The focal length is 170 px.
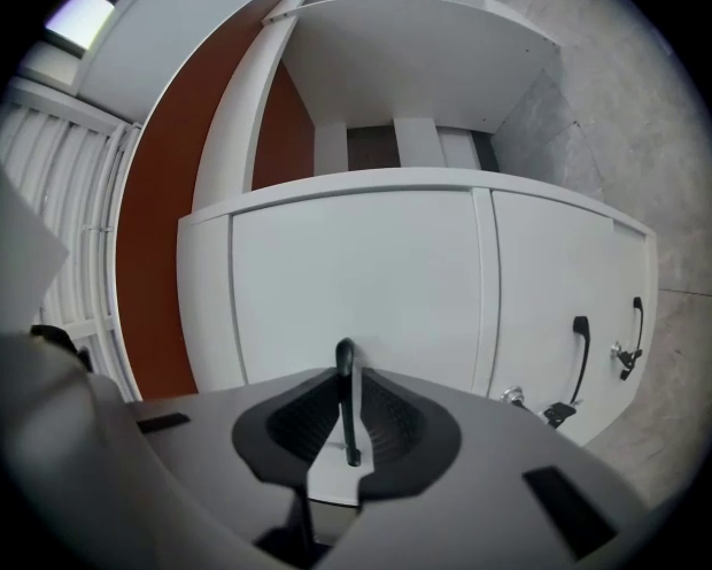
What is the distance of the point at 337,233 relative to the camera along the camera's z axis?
0.102 m

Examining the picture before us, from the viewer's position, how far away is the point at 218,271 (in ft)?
0.373

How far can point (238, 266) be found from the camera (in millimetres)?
112

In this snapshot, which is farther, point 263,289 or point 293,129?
point 293,129

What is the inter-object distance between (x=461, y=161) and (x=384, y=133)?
310mm

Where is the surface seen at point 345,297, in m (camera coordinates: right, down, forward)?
(-0.006, 0.007, 0.103)

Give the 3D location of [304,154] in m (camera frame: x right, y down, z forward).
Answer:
(-0.157, -0.403, 0.453)

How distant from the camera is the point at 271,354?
4.38 inches

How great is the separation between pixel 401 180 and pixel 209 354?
19.9cm

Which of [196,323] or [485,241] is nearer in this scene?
[485,241]

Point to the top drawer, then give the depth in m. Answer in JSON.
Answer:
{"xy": [356, 282], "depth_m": 0.101}

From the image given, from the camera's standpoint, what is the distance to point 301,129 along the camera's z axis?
16.11 inches

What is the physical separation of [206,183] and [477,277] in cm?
23.2

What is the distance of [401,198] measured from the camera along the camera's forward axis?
0.315 feet

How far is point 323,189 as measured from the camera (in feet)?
0.326

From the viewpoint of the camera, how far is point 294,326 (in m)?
0.108

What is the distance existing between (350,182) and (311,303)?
7.9 cm

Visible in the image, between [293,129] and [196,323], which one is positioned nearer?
[196,323]
